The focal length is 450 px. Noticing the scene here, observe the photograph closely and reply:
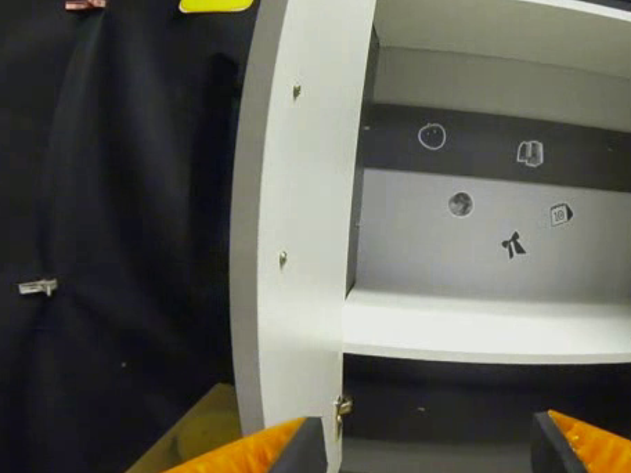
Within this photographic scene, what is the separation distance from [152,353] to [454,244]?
30.75 inches

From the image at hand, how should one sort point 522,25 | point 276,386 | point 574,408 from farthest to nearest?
1. point 574,408
2. point 522,25
3. point 276,386

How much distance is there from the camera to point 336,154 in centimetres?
34.8

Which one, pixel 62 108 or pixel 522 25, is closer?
pixel 522 25

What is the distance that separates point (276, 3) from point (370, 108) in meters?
0.514

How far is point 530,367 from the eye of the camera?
680 mm

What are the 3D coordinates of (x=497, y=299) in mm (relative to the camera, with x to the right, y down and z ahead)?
(282, 117, 648)

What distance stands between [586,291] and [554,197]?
20.3 cm

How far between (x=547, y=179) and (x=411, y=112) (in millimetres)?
261

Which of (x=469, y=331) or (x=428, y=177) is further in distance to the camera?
(x=428, y=177)

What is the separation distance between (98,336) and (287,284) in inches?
37.12

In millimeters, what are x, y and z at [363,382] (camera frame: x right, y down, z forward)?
(72, 287, 726)

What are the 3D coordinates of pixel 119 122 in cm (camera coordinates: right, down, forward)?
(-46.6, -28.1, 92.3)

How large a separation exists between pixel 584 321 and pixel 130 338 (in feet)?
3.188

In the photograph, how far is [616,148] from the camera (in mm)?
616

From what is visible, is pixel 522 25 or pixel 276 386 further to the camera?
pixel 522 25

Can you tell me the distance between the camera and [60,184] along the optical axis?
2.918 feet

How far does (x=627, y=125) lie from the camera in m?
0.606

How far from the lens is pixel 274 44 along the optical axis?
0.194 m

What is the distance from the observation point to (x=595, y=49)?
1.618ft

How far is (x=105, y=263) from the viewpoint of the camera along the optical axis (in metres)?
0.973

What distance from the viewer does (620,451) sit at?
0.092 metres

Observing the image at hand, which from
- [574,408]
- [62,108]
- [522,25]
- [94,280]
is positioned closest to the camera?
[522,25]
